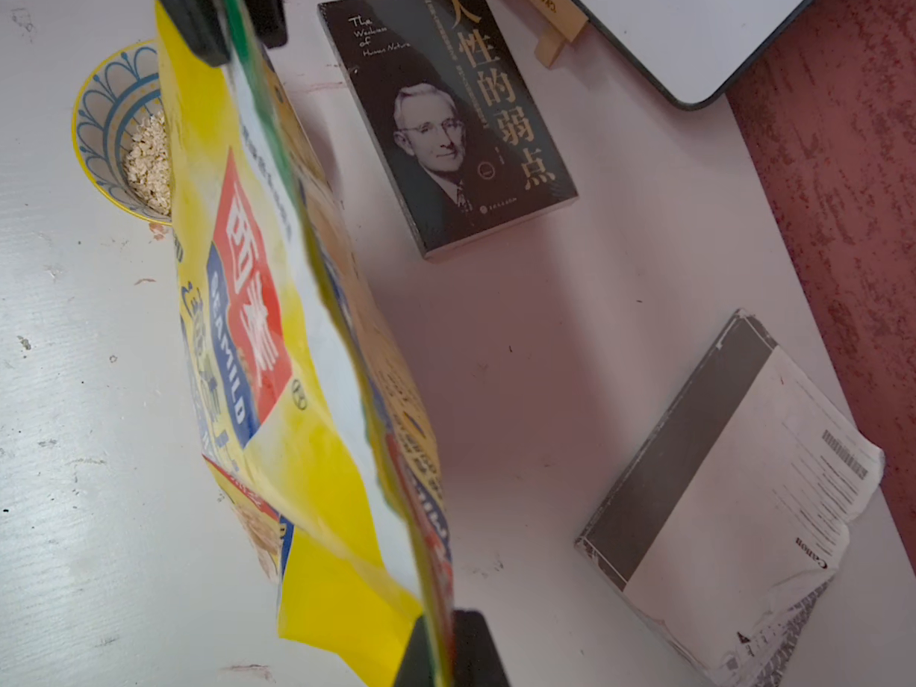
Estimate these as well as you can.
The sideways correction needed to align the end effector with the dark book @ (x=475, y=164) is 2 cm right.
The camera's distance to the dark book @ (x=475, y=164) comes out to 41 cm.
